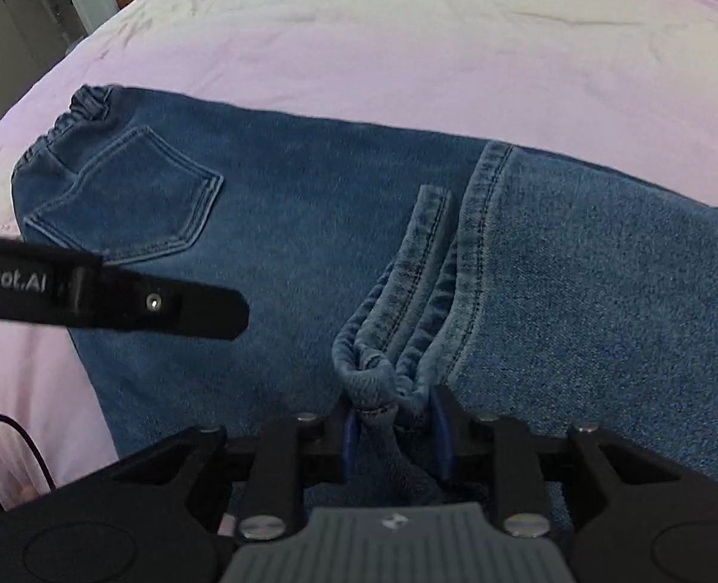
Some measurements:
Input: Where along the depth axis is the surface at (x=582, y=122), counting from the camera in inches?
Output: around 11.0 inches
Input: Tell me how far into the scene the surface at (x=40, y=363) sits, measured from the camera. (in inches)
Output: around 10.2 inches
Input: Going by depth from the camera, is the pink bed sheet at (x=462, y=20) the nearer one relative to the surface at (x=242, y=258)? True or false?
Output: false
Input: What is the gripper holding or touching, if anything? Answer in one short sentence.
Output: The gripper is pinching the hemmed edges of blue denim fabric.
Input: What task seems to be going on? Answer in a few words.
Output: Folding a pair of jeans
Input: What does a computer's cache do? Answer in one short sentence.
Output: A cache stores frequently used data so it can be accessed faster.
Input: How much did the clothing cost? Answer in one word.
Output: Unknown
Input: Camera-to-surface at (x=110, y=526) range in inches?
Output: around 2.1 inches
